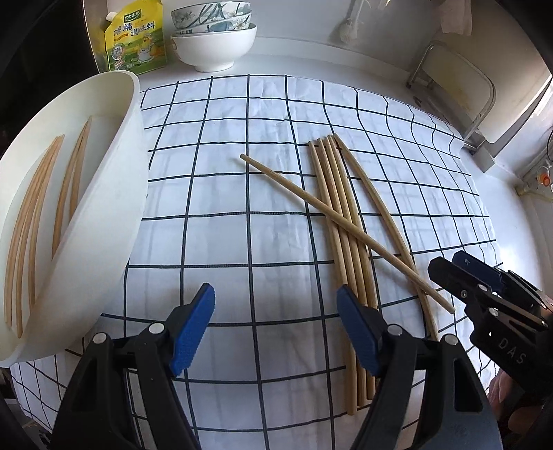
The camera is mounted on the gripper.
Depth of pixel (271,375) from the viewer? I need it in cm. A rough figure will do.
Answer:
11 cm
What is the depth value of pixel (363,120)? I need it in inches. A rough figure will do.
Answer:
9 in
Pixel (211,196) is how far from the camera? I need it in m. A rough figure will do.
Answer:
0.16 m
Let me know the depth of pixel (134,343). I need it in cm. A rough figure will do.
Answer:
7 cm
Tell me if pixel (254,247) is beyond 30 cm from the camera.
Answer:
No
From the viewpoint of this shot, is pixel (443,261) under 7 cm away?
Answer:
No
